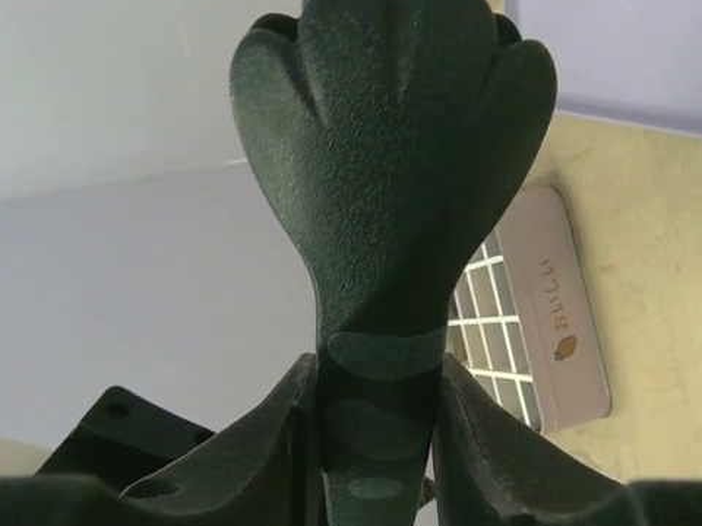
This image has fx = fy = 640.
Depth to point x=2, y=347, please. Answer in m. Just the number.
0.789

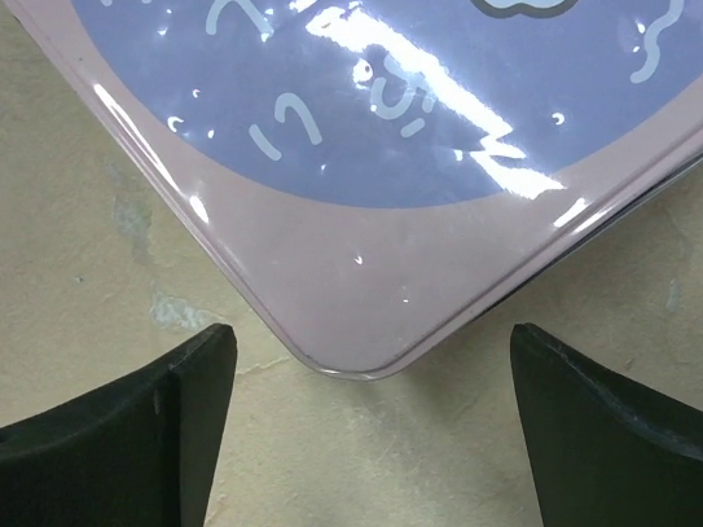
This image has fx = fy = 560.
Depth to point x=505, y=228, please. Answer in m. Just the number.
0.112

